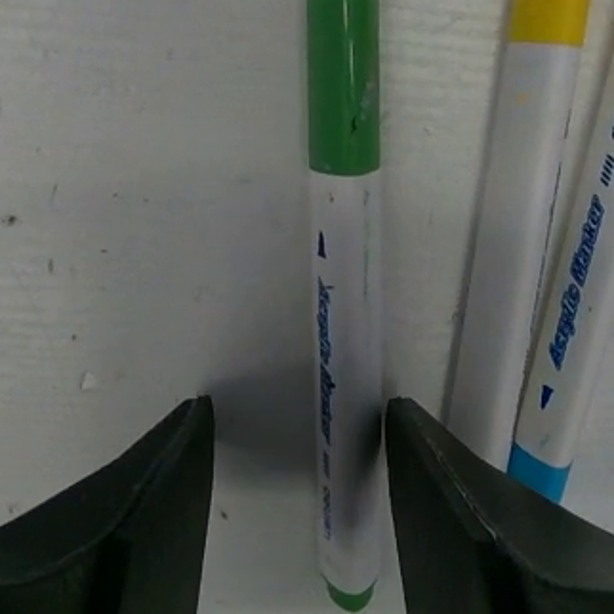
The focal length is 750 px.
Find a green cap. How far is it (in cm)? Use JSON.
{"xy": [342, 14], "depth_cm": 12.1}
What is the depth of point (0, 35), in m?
0.13
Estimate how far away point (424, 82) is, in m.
0.13
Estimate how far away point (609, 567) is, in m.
0.07
